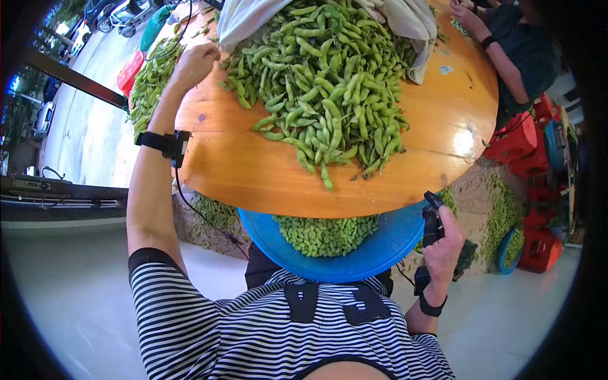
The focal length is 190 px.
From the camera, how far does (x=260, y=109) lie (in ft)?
1.087

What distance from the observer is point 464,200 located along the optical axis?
3.288 ft

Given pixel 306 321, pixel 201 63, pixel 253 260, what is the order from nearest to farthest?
pixel 306 321, pixel 201 63, pixel 253 260

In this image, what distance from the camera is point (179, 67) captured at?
9.56 inches

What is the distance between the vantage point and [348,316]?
0.231 meters

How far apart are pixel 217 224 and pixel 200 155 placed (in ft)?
2.909

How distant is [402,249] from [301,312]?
22.7 cm

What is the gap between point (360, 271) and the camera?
33.8 cm

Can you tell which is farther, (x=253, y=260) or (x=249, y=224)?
(x=253, y=260)

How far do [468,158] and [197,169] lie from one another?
21.59 inches

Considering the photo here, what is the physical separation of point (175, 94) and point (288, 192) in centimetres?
24.3

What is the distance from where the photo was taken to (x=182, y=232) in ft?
3.735

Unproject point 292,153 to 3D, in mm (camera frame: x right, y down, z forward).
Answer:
(-2, -42, 319)

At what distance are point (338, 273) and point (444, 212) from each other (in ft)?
0.748

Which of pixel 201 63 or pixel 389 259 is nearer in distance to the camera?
pixel 201 63

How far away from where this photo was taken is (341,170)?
0.308 metres

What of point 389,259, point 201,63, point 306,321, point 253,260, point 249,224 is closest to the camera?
point 306,321

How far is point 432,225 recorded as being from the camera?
0.244 m

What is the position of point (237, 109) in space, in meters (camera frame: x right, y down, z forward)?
(-0.106, -0.132, 0.339)

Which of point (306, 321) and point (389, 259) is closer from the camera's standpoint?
point (306, 321)

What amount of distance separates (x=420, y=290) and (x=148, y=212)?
1.637 ft

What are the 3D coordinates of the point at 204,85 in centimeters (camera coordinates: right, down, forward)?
(-19.8, -20.7, 36.1)

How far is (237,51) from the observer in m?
0.315
